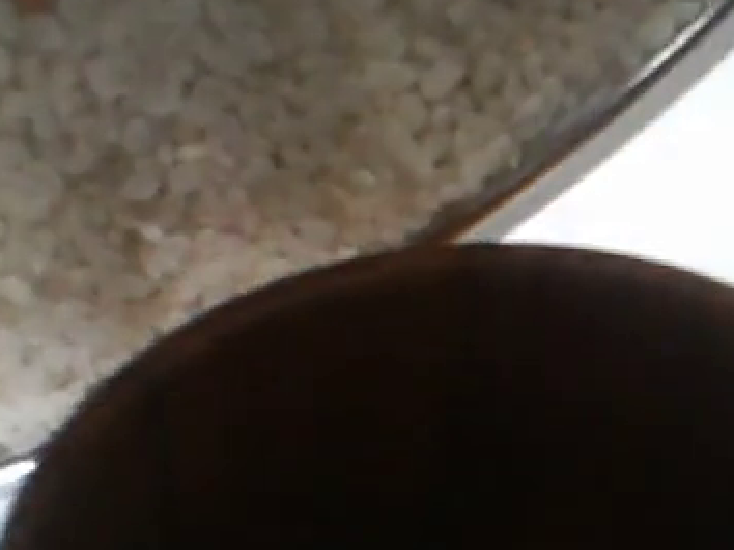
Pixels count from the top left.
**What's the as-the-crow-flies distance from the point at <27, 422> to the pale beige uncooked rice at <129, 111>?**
Approx. 0.044 m.

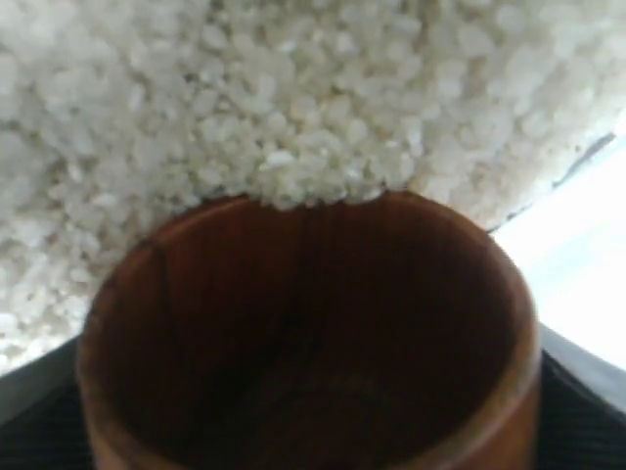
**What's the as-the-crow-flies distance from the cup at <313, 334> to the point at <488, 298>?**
Approx. 0.041 m.

